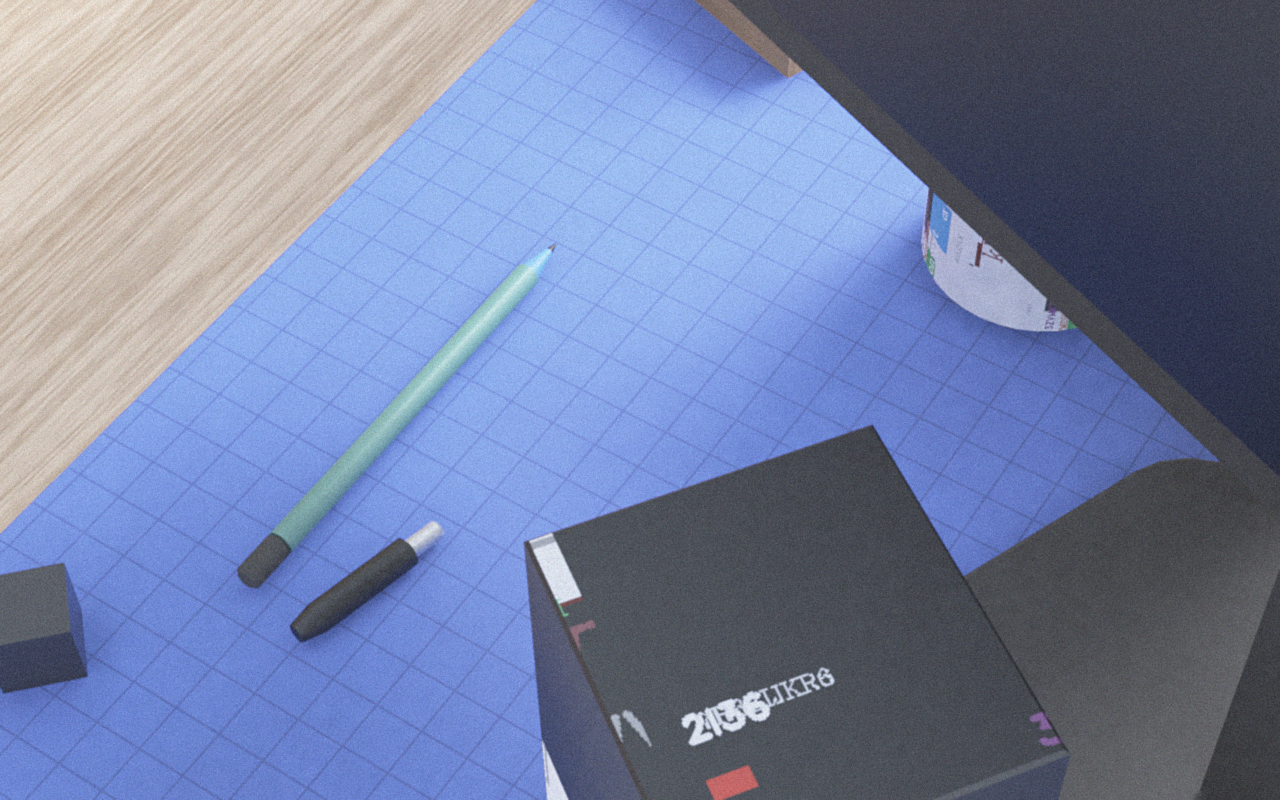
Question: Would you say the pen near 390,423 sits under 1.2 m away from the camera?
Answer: Yes.

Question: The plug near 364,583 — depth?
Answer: Maybe 0.60 m.

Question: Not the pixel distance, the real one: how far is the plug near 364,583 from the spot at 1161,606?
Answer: approx 0.21 m

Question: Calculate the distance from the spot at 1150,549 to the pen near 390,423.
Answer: 0.21 m

